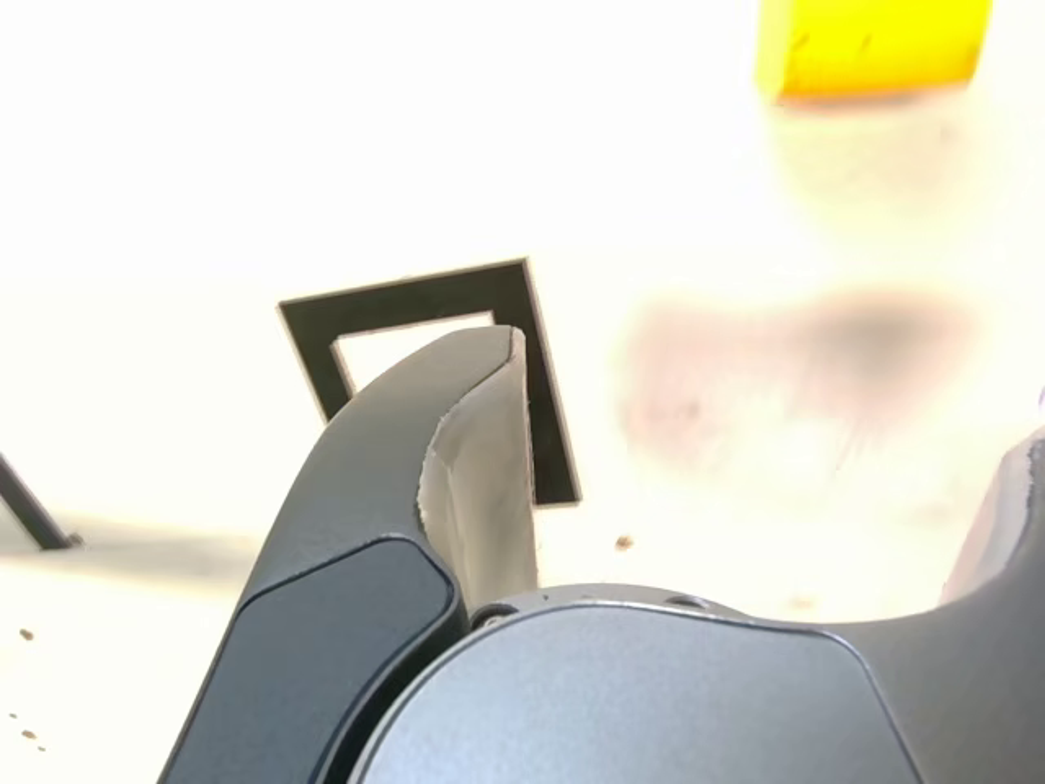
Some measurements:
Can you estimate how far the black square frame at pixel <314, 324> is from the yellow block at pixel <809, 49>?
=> 18.0 centimeters or so.
